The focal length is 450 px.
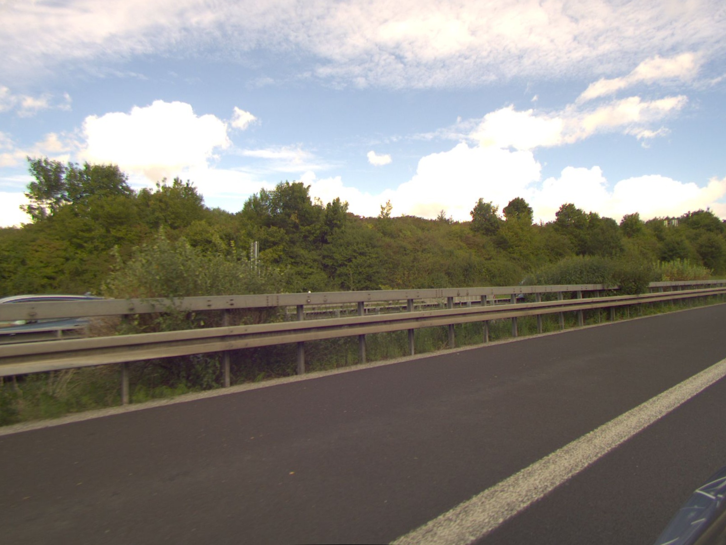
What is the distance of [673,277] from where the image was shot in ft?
71.3

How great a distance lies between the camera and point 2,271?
33.1m

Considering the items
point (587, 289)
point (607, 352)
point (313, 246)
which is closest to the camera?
point (607, 352)

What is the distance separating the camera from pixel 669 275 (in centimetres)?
2102

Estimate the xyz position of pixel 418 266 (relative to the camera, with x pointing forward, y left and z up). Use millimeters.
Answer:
(52230, -6390, 616)

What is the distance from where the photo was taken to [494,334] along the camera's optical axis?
11.3 metres

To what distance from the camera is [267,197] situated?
1826 inches

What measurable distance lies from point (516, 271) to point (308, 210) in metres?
29.5

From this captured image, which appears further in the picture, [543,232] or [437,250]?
[543,232]

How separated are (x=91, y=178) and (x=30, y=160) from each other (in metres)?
4.97

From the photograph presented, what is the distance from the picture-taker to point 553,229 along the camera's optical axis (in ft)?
256

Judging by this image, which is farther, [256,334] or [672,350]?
[672,350]

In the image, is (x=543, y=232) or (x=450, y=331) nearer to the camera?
(x=450, y=331)

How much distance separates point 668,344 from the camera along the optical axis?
30.5 feet

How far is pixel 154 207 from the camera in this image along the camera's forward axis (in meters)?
41.7

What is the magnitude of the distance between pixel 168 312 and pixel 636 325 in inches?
471

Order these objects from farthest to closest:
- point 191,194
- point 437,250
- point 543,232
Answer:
point 543,232, point 437,250, point 191,194

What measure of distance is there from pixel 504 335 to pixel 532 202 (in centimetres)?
6532

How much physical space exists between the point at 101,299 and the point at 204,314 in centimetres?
135

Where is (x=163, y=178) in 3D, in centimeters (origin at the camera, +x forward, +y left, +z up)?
(4369, 1972, 889)

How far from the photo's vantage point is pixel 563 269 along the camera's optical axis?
14.9 metres

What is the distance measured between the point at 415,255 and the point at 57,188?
36963 millimetres

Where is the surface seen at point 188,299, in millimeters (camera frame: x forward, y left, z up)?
(5940, 2320, -342)
